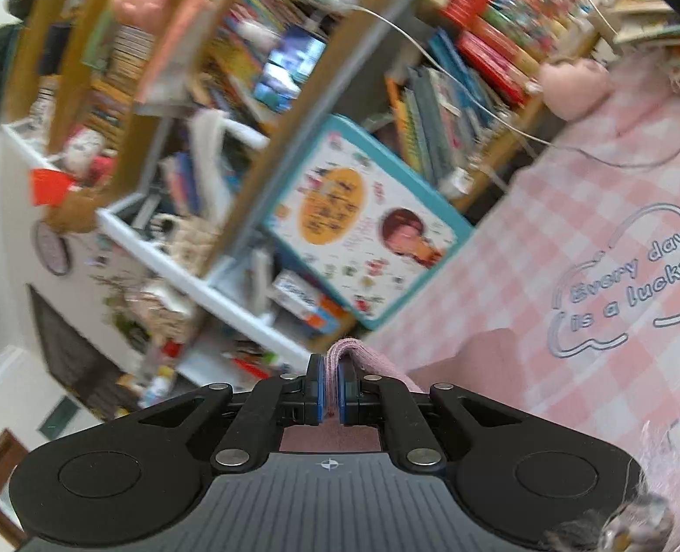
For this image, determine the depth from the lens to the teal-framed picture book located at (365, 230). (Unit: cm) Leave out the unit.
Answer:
51.8
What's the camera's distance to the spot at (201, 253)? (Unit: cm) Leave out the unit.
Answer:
60.0
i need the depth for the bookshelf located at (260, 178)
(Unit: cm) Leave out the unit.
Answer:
52.6
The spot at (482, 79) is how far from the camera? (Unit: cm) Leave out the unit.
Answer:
42.3
